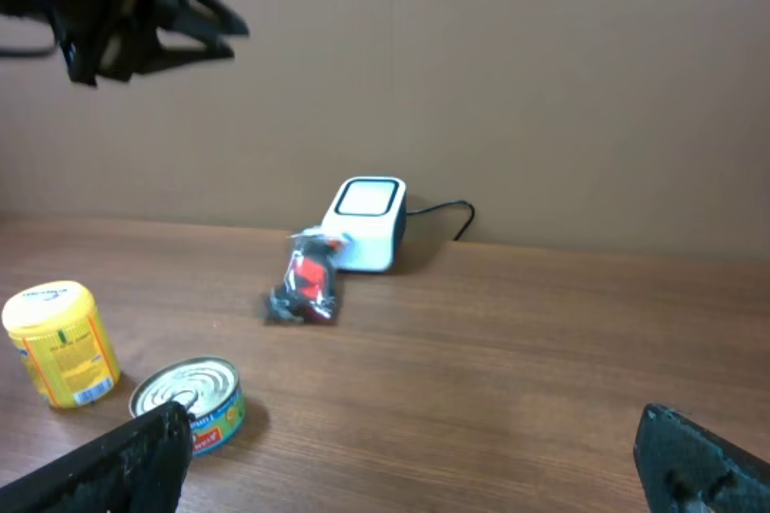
left or right of the jaws: the tin can at [197, 382]
Reply in plain English. Answer: The tin can at [197, 382] lies to the gripper's left.
left or right of the jaws: the wrench packet
Reply in plain English. Answer: The wrench packet lies to the gripper's left.
Still short of the tin can at [197, 382] after the jaws advance 48 cm straight ahead? (Y/N) Answer: N
